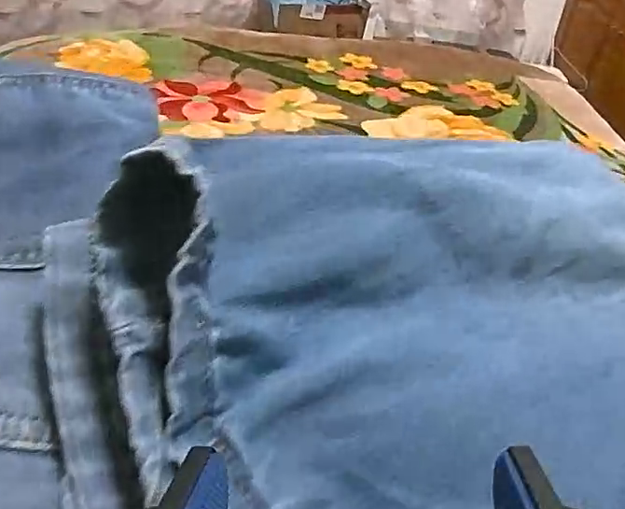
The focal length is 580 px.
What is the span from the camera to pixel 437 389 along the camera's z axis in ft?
0.55

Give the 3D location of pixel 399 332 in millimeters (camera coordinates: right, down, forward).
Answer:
(28, 25, 183)

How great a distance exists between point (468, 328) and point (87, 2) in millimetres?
1976

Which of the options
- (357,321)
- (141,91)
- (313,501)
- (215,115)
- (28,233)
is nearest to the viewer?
(313,501)

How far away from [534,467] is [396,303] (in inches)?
3.88

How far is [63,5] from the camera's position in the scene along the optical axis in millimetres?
1727

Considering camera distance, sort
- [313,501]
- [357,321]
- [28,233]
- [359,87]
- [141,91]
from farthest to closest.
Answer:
[359,87] > [141,91] > [28,233] > [357,321] > [313,501]

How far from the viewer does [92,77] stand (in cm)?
30.1

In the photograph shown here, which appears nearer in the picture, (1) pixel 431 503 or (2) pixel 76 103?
(1) pixel 431 503

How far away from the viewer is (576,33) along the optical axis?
1.97 m

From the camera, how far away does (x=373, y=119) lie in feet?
3.48

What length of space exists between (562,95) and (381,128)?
0.63 metres

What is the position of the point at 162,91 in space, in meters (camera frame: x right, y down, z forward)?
(-0.289, -0.317, 1.057)

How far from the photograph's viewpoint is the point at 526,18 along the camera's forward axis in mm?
2027

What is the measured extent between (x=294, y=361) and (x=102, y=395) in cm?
5.8

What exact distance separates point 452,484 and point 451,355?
0.04 meters

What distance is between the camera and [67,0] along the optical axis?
1719mm

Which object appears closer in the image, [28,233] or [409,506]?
[409,506]

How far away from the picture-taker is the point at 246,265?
0.608 feet

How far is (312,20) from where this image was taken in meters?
1.70

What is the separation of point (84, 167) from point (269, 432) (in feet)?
0.53

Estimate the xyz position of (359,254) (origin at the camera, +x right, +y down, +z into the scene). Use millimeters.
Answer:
(16, 0, 197)

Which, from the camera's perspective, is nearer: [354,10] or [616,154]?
[616,154]
